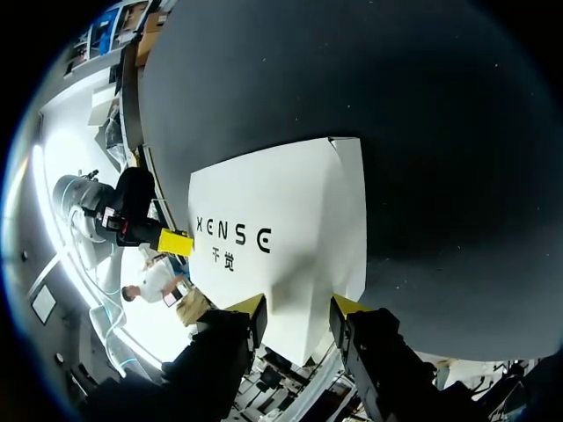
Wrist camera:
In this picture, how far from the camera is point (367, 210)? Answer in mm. Roughly 133mm from the viewpoint.
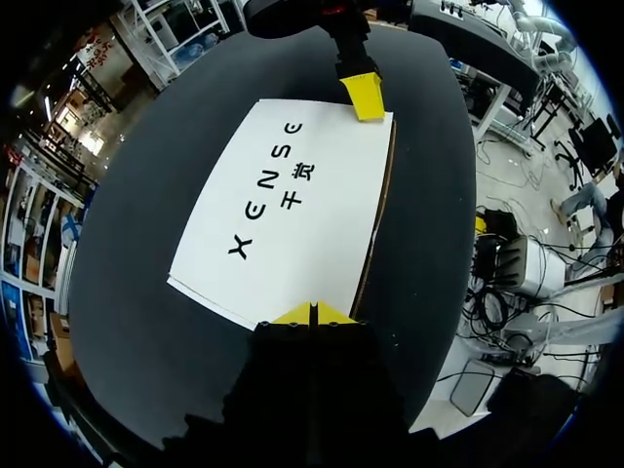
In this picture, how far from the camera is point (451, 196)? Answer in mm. Roughly 162mm from the viewpoint.
